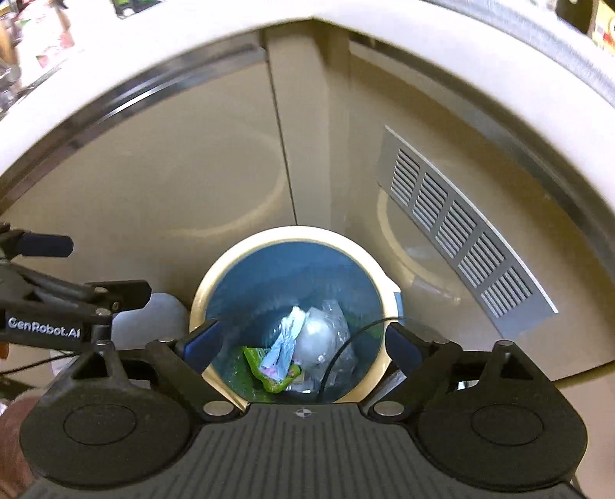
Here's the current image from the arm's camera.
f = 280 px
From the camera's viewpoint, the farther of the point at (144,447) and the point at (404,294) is the point at (404,294).
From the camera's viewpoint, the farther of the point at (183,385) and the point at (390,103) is the point at (390,103).
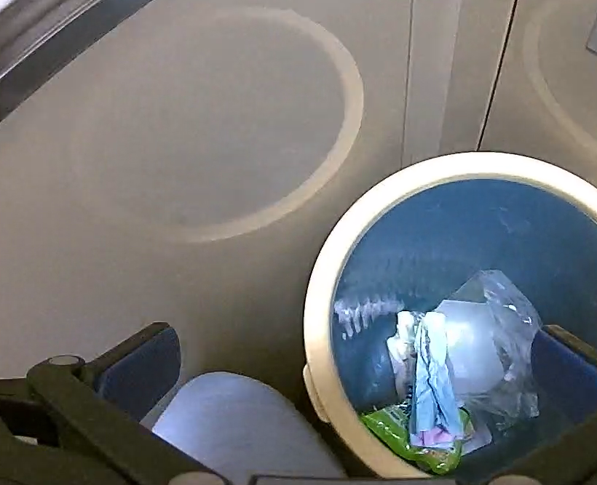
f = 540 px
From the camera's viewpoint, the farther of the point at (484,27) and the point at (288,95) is the point at (484,27).
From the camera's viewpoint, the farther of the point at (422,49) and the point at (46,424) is the point at (422,49).
